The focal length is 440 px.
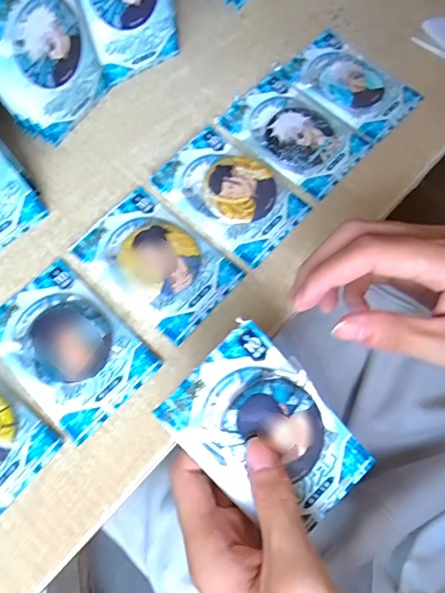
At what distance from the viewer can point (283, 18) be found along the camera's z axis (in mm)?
400

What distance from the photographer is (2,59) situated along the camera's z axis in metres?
0.273

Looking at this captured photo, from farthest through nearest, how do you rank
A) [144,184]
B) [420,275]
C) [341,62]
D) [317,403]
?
[341,62]
[144,184]
[317,403]
[420,275]

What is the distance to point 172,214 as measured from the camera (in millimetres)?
322

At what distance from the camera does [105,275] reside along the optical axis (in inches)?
11.81

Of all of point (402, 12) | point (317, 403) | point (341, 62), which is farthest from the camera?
point (402, 12)

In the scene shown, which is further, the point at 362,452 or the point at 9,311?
the point at 9,311

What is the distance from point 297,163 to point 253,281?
0.333 feet

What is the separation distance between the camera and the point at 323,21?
39.7 cm

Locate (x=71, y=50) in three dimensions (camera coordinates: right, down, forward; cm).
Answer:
(-10.4, -17.0, 30.6)

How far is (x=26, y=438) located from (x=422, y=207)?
69.1 centimetres

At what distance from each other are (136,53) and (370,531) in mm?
420

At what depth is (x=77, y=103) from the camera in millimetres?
333

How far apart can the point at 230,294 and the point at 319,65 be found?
0.218 m

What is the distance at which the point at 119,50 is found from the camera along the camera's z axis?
0.340 meters

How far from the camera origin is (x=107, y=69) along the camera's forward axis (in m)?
0.346

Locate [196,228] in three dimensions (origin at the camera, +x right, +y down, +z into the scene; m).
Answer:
(-0.019, -0.049, 0.320)

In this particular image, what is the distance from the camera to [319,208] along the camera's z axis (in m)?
0.330

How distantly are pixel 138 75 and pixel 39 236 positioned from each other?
0.157m

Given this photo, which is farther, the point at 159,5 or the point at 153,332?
the point at 159,5

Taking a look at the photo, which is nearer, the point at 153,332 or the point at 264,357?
the point at 264,357

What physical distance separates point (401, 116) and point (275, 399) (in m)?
0.265

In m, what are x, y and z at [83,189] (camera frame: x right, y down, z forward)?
(-0.102, -0.079, 0.328)
